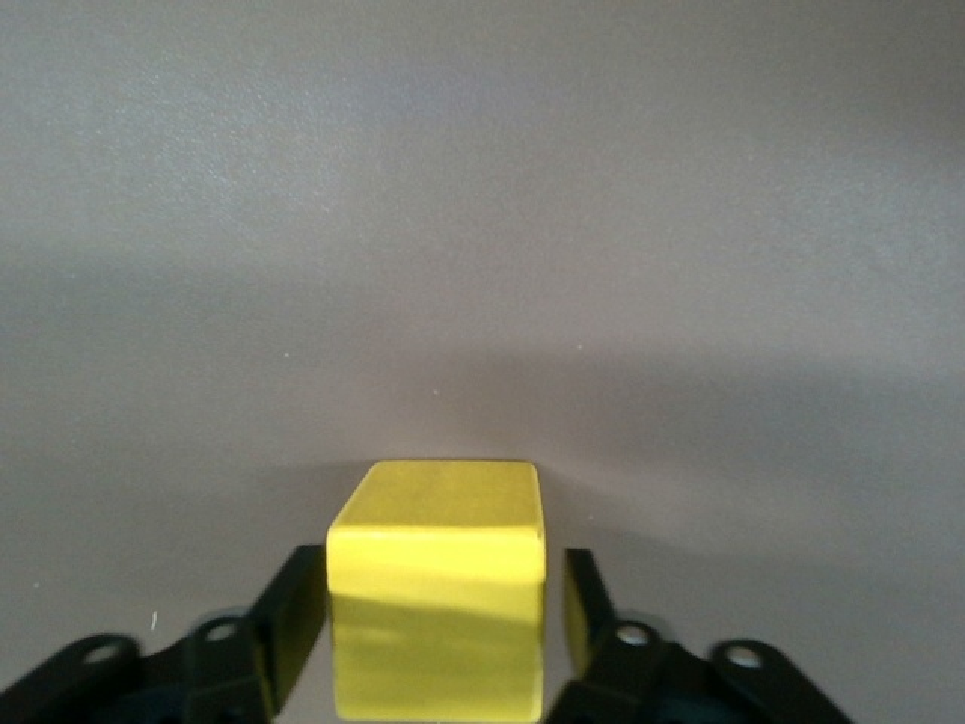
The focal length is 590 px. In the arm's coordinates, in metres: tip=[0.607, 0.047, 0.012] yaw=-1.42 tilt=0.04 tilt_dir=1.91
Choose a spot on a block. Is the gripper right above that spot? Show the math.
Block: pixel (438, 543)
Going straight down, the gripper lands at: (447, 576)
Gap right in the picture ≈ 0.002 m
Gap up in the picture ≈ 0.024 m
Picture right, in the arm's axes = (cos(yaw), sin(yaw)) = (cos(-1.42), sin(-1.42)) = (0.150, -0.989)
Picture up, in the arm's axes = (-sin(yaw), cos(yaw)) = (0.989, 0.150)
Move = gap right × picture right + gap up × picture up = 0.002 × (0.150, -0.989) + 0.024 × (0.989, 0.150) = (0.024, 0.002) m
Target = tip + move = (0.607, 0.047) + (0.024, 0.002) = (0.631, 0.049) m
Length of the move = √(0.024² + 0.002²) = 0.024 m
Lined up (within 0.02 m)? 0.024 ≥ 0.02, so no
